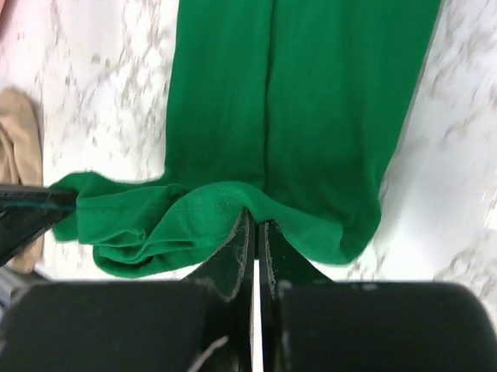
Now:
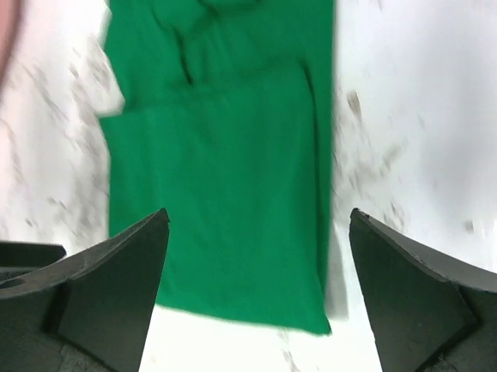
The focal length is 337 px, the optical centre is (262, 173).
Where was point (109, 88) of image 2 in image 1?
out of view
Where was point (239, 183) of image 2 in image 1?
[331, 42]
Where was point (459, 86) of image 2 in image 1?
out of view
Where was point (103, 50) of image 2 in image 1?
out of view
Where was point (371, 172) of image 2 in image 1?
[491, 41]
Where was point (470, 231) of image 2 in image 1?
out of view
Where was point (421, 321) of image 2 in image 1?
on the gripper
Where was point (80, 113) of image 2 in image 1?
out of view
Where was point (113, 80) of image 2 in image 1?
out of view
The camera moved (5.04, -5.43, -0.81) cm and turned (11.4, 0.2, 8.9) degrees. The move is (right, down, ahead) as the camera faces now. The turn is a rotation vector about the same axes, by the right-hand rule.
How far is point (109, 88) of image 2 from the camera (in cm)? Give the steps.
In image 1: out of view, so can't triangulate
Depth by eye ≈ 33.1 cm
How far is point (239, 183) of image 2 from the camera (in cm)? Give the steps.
In image 1: (331, 42)
Lens distortion: small
Corrected for the turn = (331, 42) rotated by (-11.4, -0.2, -8.9) degrees = (311, 106)
Disparity in y = 106 - 183 = -77 px
Pixels from centre = 106 - 173 = -67 px
Depth = (focal length * move down - pixels from centre * move ahead) / disparity = (337 * (-5.43) - (-67) * (-0.81)) / (-77) = (-1829.91 - 54.27) / (-77) = -1884.18 / (-77) = 24.5 cm
